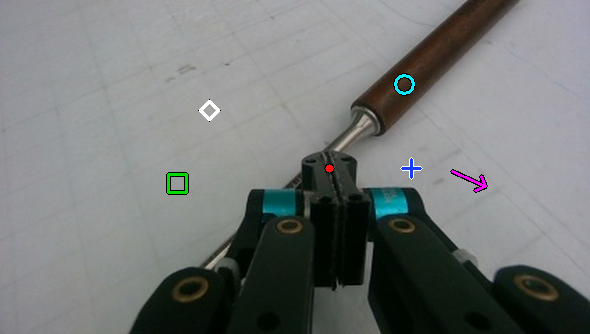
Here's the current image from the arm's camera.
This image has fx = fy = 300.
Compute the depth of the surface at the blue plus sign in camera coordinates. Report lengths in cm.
11 cm

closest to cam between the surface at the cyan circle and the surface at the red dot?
the surface at the red dot

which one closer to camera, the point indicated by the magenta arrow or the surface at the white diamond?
the point indicated by the magenta arrow

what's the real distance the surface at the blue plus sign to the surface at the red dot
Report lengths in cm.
4 cm

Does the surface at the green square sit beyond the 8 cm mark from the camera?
yep

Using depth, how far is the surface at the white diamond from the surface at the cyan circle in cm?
8 cm

